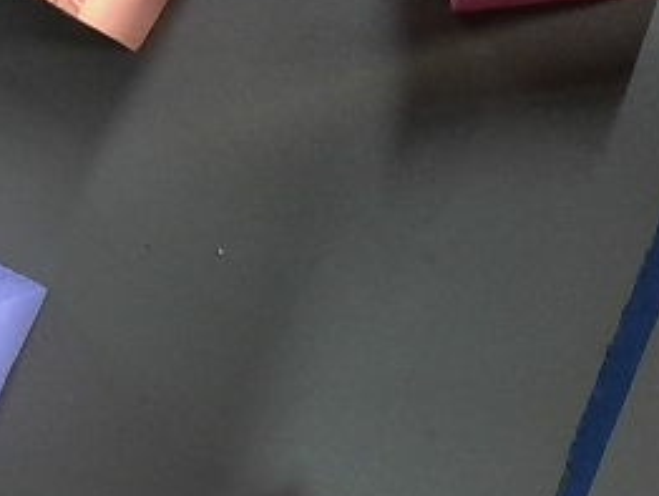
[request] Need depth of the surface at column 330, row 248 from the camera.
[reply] Looks like 33.3 centimeters.
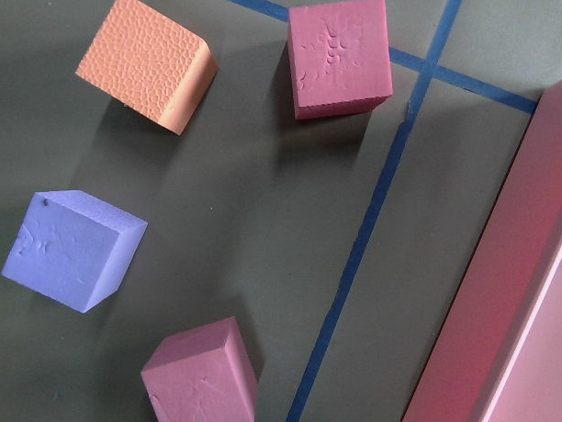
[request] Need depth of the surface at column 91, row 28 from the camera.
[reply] Looks like 32.1 centimeters.
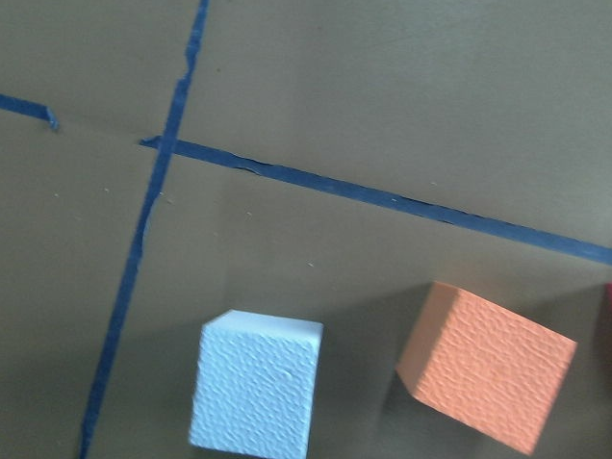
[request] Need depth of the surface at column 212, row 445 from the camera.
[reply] Looks like 22.3 centimeters.
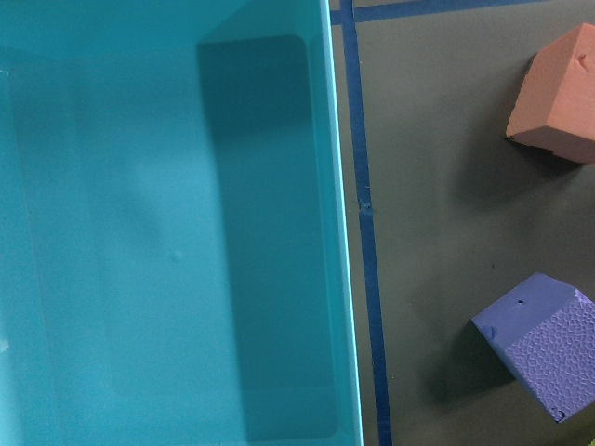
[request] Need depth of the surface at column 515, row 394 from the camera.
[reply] Looks like 32.6 centimeters.
